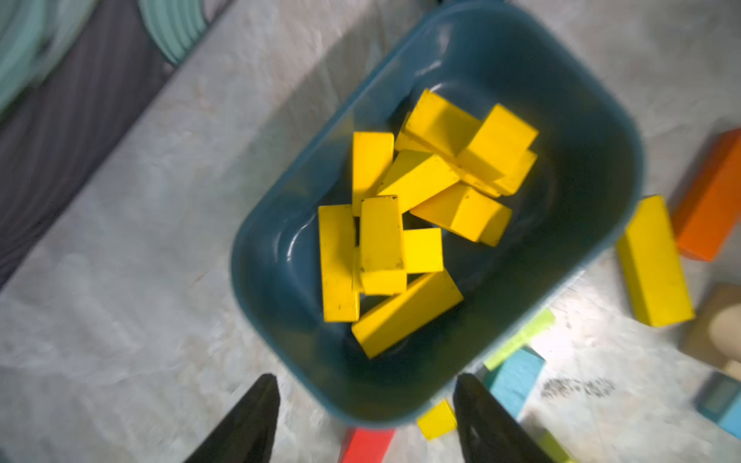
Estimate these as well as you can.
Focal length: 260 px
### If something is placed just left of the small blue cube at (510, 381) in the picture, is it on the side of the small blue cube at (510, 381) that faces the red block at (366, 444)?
yes

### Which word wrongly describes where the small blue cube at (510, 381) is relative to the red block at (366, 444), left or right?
left

